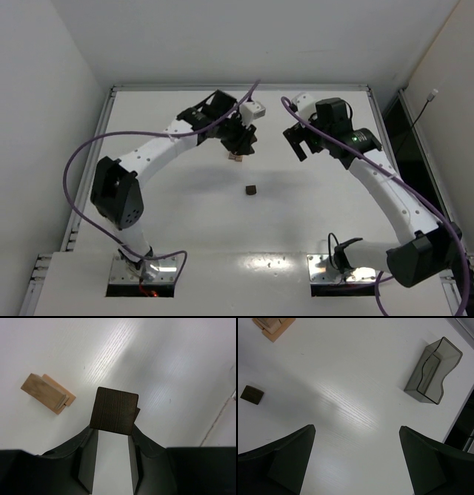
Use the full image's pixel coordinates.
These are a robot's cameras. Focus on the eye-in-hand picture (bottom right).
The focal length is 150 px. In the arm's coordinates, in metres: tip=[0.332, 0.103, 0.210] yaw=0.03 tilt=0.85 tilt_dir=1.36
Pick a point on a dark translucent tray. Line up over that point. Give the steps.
Dark translucent tray: at (433, 372)
Going straight down, the gripper lands at: (333, 413)
Offset right in the image ≈ 0.306 m
Offset up in the image ≈ 0.123 m
Image right, in the arm's axes = (cos(yaw), sin(yaw)) = (cos(0.03), sin(0.03)) = (1.000, 0.030)
Image up, in the arm's axes = (-sin(yaw), cos(yaw)) = (-0.030, 1.000)
Move = offset right × image right + offset up × image up = 0.306 × (1.000, 0.030) + 0.123 × (-0.030, 1.000) = (0.302, 0.132) m
New position = tip + move = (0.332, 0.103) + (0.302, 0.132) = (0.634, 0.235) m
Length of the move = √(0.302² + 0.132²) = 0.330 m
Lined up already (within 0.02 m)? 0.330 ≥ 0.02, so no
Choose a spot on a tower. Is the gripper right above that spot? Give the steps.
Tower: at (273, 325)
Going straight down, the gripper lands at: (333, 413)
Offset right in the image ≈ -0.121 m
Offset up in the image ≈ 0.181 m
Image right, in the arm's axes = (cos(yaw), sin(yaw)) = (cos(0.03), sin(0.03)) = (1.000, 0.030)
Image up, in the arm's axes = (-sin(yaw), cos(yaw)) = (-0.030, 1.000)
Move = offset right × image right + offset up × image up = -0.121 × (1.000, 0.030) + 0.181 × (-0.030, 1.000) = (-0.126, 0.177) m
New position = tip + move = (0.332, 0.103) + (-0.126, 0.177) = (0.206, 0.280) m
Length of the move = √((-0.126)² + 0.177²) = 0.217 m
Lined up (within 0.02 m)? 0.217 ≥ 0.02, so no
